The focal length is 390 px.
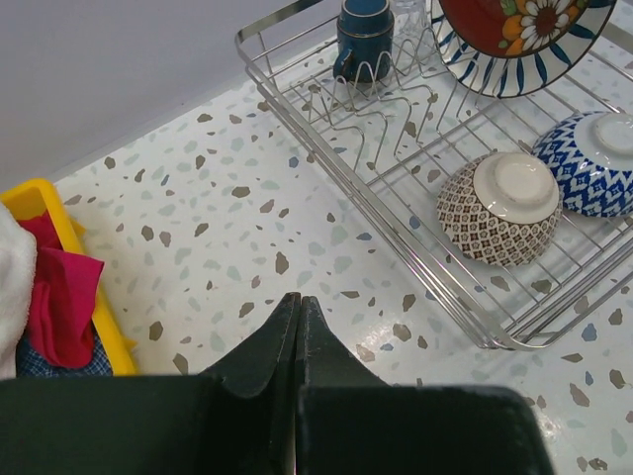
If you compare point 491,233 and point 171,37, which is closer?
point 491,233

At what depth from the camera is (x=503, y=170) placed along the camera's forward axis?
33.7 centimetres

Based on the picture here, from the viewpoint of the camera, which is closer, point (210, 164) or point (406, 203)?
point (406, 203)

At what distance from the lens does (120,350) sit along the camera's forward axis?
0.312 metres

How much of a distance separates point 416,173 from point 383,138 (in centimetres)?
6.2

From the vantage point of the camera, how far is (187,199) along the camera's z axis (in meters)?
0.443

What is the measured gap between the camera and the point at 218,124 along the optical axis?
0.489m

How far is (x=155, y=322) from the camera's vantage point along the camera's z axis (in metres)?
0.383

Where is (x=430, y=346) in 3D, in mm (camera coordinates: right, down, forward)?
(101, 99, 359)

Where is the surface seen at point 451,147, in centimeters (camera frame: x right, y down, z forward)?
(15.2, -10.9, 45.4)

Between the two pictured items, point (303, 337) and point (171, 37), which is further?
point (171, 37)

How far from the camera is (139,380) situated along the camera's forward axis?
1.34 inches

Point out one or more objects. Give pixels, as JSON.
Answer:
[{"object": "small clear glass", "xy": [407, 21]}]

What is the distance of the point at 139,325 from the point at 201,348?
0.070 metres

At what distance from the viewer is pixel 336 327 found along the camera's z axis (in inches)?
14.64

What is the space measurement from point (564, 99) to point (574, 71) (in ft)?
0.176

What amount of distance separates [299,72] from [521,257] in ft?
1.200

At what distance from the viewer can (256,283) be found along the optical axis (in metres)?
0.395
